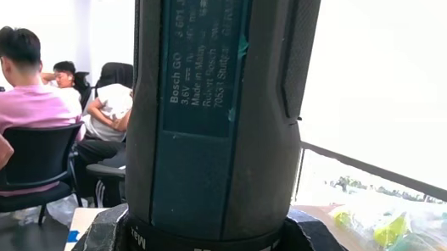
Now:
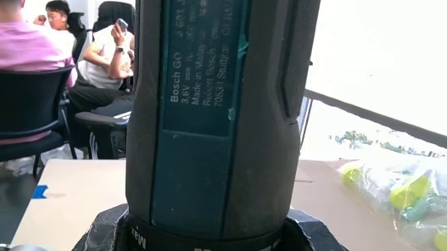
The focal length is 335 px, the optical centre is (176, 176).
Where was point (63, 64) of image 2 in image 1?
[74, 121]
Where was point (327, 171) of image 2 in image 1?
[320, 214]
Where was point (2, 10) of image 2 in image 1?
[23, 75]
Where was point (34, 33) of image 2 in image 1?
[49, 94]
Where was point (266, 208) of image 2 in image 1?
on the gripper
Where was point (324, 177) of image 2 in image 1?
hidden
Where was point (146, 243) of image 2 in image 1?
on the gripper
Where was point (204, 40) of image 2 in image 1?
on the gripper
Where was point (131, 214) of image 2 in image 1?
on the gripper
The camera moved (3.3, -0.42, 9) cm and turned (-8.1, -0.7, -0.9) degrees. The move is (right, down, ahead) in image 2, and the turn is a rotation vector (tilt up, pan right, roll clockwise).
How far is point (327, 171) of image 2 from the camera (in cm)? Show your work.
In image 1: (320, 214)
Lens distortion: small
With the camera's turn undone = (320, 214) rotated by (8.1, 0.7, 0.9) degrees = (324, 169)
Disparity in x = 324 - 327 = -3 px, too small to triangulate
Depth by eye ≈ 66.1 cm
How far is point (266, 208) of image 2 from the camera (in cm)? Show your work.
In image 1: it moves with the camera, so can't triangulate
Depth by eye ≈ 6.8 cm
